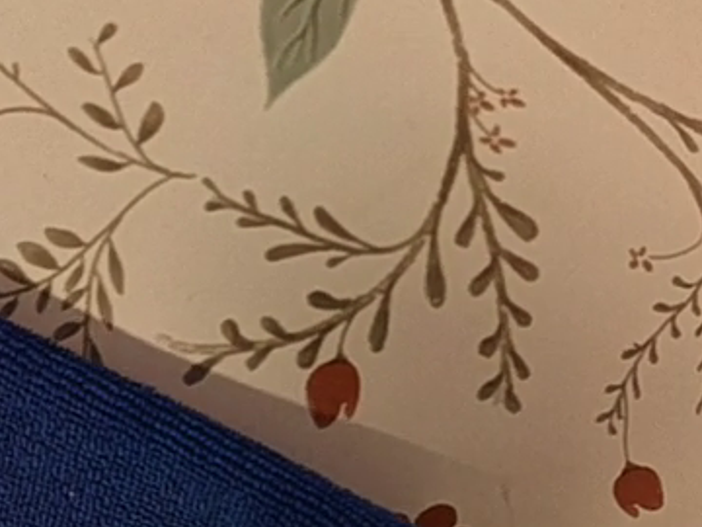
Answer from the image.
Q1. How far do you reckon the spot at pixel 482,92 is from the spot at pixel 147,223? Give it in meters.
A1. 0.052

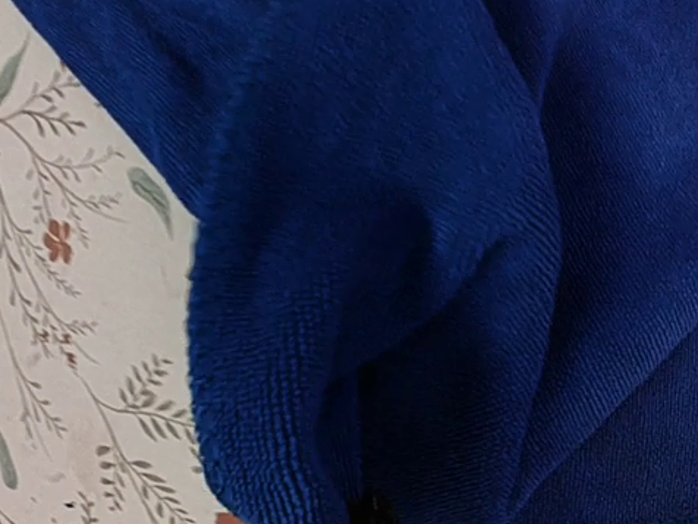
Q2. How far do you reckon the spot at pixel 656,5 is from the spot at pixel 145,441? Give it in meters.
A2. 0.190

